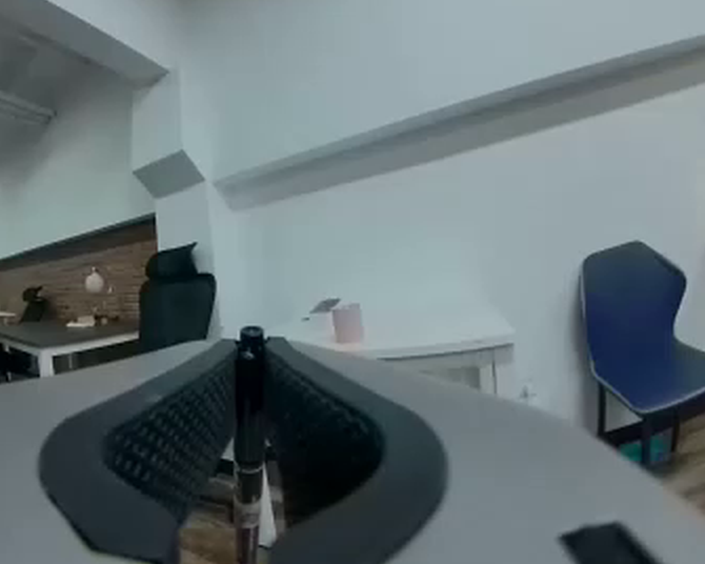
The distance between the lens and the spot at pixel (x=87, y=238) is 2.0 m.
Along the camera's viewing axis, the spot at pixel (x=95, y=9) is 0.8 m out.
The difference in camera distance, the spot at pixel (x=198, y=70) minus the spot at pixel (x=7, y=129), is -0.8 m.
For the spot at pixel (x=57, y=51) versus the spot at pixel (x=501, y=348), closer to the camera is the spot at pixel (x=501, y=348).
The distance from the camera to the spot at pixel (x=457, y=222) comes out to 1.3 m.
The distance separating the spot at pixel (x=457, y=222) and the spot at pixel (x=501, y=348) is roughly 0.7 m.
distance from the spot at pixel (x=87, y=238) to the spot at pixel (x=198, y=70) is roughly 1.7 m
